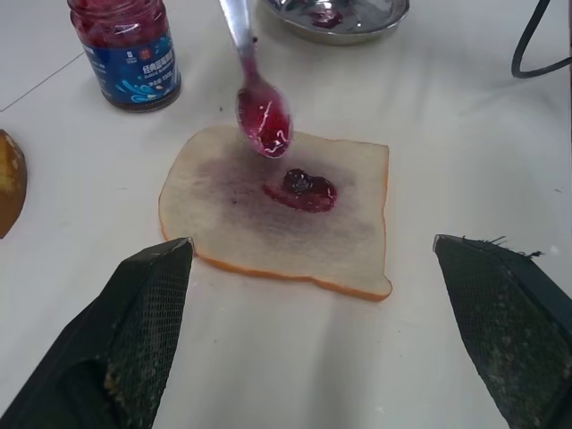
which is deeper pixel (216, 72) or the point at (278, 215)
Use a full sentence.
Of pixel (216, 72) and the point at (278, 215), the one farther from the camera is pixel (216, 72).
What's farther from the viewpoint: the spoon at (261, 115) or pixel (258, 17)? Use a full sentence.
Of the spoon at (261, 115) and pixel (258, 17), the one sitting further away is pixel (258, 17).
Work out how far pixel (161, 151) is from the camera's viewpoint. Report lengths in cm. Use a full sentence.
Measured from the camera, pixel (161, 151) is 24.1 cm away.
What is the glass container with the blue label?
A jar of jam
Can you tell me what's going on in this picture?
A spoon coated in dark red jam is held over a slice of white bread with some jam on it, on a white table with a jam jar and a metal bowl nearby, seen between two dark gripper fingers.
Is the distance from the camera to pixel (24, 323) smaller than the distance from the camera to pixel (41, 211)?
Yes
